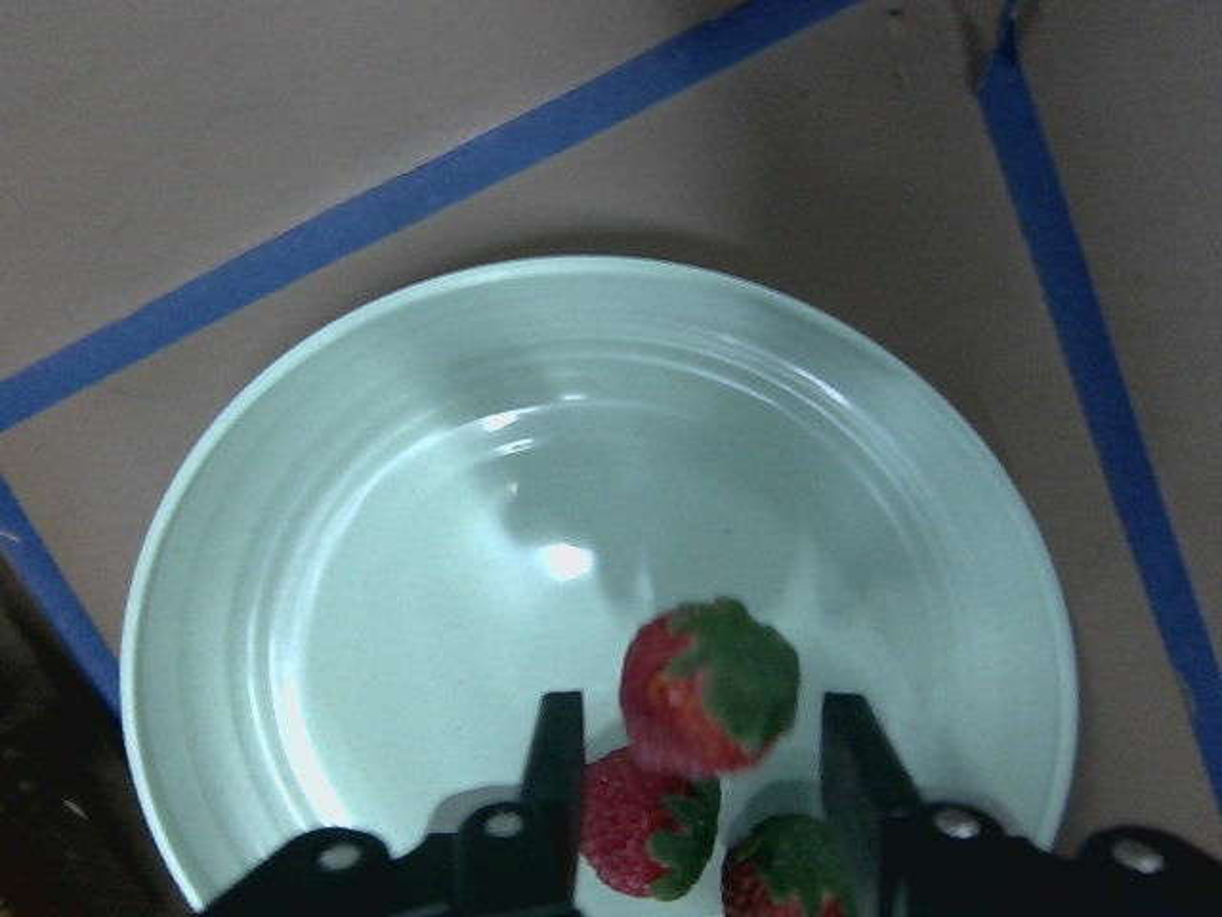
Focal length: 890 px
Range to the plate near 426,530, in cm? 19.5 cm
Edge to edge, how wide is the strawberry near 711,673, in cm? 3.4 cm
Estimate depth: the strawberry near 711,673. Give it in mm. 159 mm
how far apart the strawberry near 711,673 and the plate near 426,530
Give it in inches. 2.9 in
